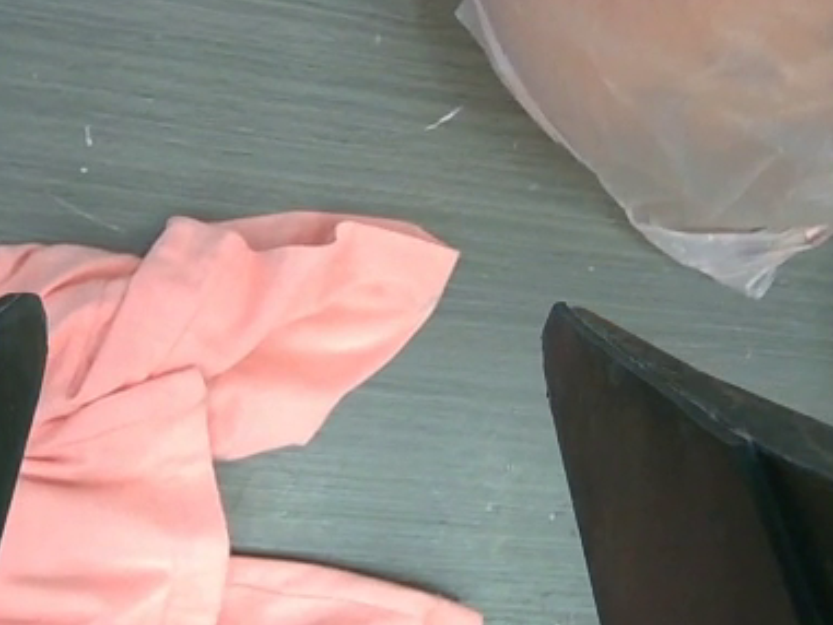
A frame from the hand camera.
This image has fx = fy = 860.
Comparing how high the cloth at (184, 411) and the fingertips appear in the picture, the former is lower.
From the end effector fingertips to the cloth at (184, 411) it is 24.2 cm.
